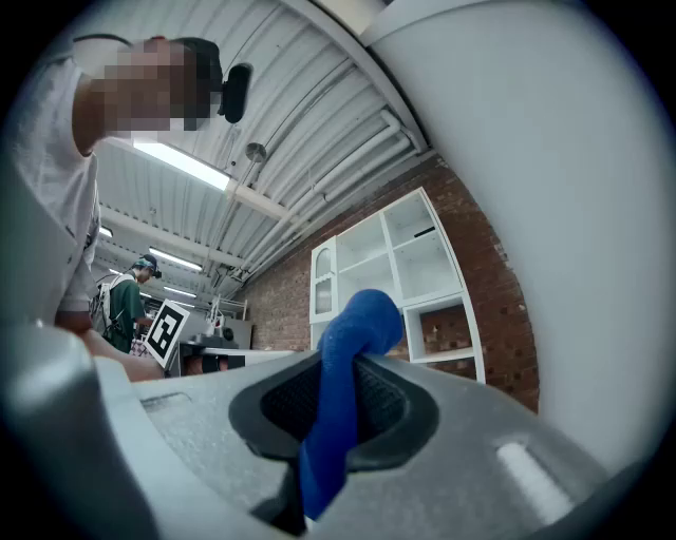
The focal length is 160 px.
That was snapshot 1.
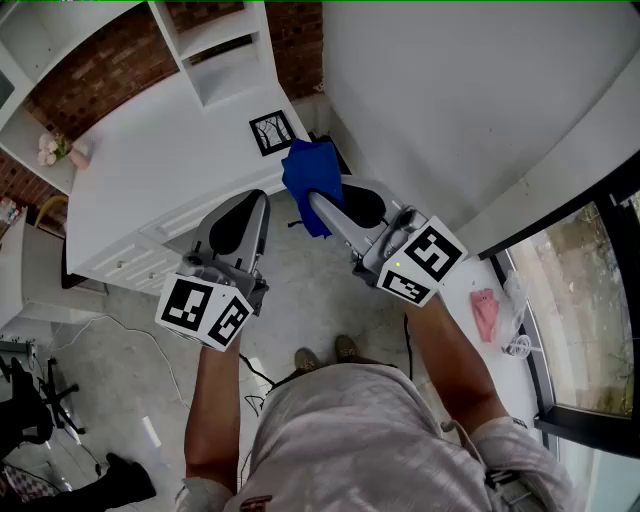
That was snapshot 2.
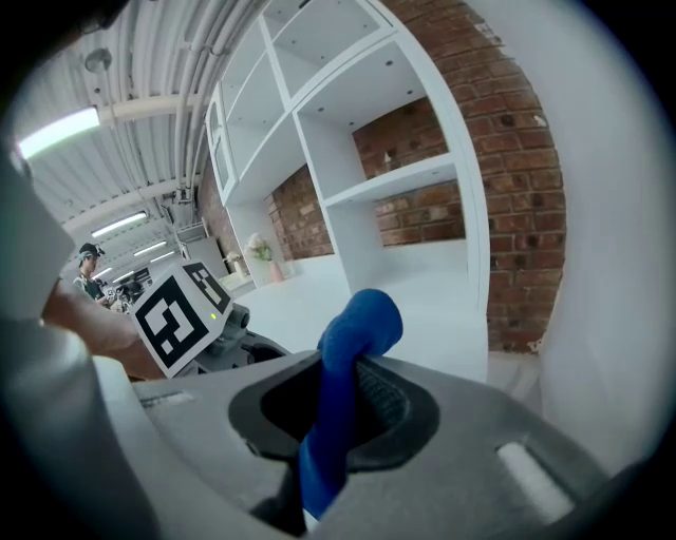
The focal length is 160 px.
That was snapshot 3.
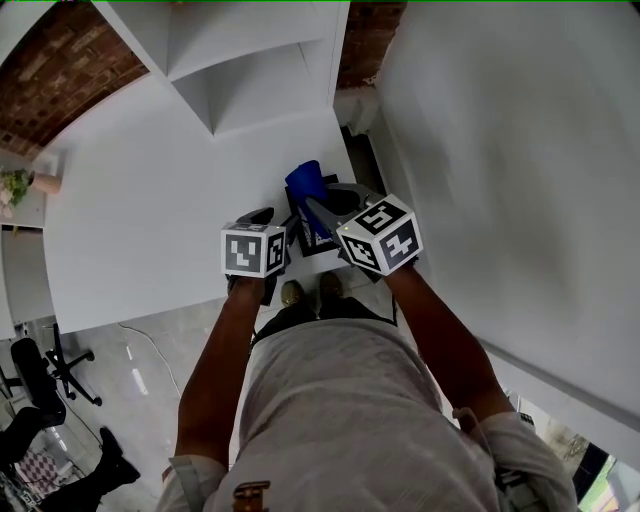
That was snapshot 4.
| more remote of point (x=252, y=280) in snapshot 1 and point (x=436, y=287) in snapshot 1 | Point (x=252, y=280) in snapshot 1 |
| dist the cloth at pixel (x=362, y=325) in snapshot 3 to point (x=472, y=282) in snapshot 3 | 0.2 m |
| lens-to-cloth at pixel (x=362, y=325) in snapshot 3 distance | 0.1 m |
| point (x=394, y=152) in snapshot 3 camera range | 0.5 m |
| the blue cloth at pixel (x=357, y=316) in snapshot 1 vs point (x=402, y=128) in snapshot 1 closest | The blue cloth at pixel (x=357, y=316) in snapshot 1 |
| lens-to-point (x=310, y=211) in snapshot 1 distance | 1.8 m |
